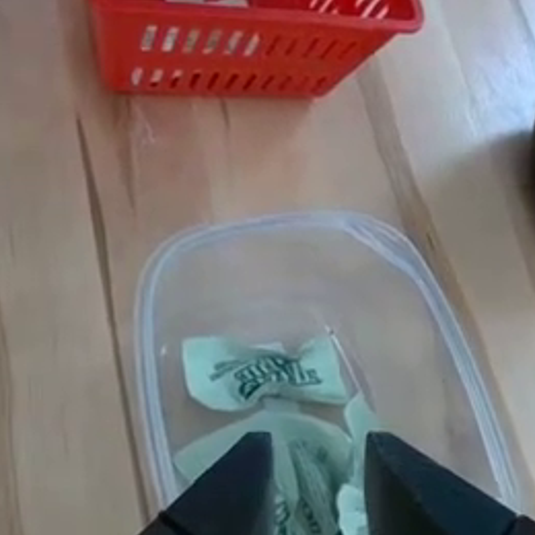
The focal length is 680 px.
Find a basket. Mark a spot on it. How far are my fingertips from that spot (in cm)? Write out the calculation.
Where the fingertips would meet: pixel (335, 470), depth ≈ 10.9 cm
Basket: pixel (280, 46), depth ≈ 22.7 cm
Forward = object depth − fingertip depth = 22.7 − 10.9 = 11.8 cm
Right of the fingertips ≈ -0.7 cm
Down from the fingertips ≈ -12.3 cm
Distance = √(forward² + right² + down²) = √(11.8² + (-0.7)² + (-12.3)²) = 17.1 cm
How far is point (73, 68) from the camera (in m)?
0.242
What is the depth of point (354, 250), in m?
0.258
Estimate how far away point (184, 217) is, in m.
0.238
